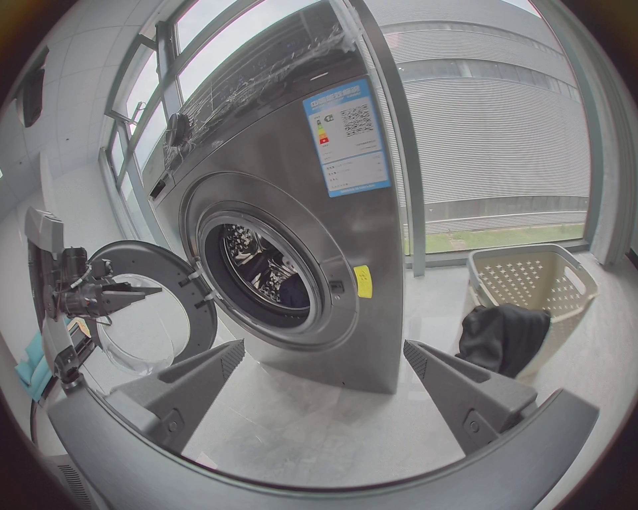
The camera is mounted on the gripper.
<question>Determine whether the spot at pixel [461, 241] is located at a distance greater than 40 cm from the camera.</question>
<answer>Yes</answer>
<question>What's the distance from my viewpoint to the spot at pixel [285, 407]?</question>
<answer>About 47 cm</answer>
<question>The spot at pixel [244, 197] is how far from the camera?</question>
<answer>About 24 cm</answer>
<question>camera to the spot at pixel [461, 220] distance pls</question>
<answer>About 78 cm</answer>
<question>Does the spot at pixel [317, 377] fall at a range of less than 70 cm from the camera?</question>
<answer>Yes</answer>
